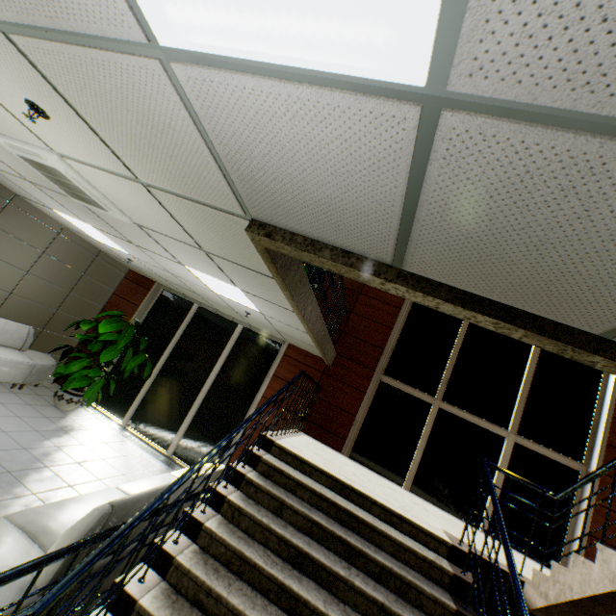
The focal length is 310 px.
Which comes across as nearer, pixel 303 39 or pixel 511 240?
pixel 303 39

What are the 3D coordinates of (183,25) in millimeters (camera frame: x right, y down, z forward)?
(-397, -900, 981)

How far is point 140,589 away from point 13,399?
17.8ft

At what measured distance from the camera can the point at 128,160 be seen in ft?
6.85

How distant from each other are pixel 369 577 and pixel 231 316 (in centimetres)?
564

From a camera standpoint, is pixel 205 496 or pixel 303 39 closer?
pixel 303 39

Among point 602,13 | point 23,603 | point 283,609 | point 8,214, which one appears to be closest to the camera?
point 602,13

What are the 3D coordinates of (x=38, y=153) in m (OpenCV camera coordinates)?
(-2.38, -1.37, 2.72)

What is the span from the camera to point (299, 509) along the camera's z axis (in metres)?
3.17

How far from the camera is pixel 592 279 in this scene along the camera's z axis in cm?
115

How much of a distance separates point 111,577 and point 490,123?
3934 mm

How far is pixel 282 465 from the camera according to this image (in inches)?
148

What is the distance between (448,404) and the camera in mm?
6137

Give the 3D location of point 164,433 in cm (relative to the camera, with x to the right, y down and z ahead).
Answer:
(-322, 281, 689)

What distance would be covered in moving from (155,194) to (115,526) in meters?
2.53

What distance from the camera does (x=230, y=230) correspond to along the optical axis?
2.39 meters

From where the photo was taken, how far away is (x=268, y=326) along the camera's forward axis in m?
6.19

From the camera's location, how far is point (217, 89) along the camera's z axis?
1.16 metres

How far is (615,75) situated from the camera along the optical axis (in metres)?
0.63

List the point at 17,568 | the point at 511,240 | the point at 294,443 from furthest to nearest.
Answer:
the point at 294,443 > the point at 17,568 > the point at 511,240

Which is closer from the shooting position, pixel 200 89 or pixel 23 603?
pixel 200 89

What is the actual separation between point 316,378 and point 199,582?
438 centimetres

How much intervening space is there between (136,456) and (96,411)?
2.03 metres
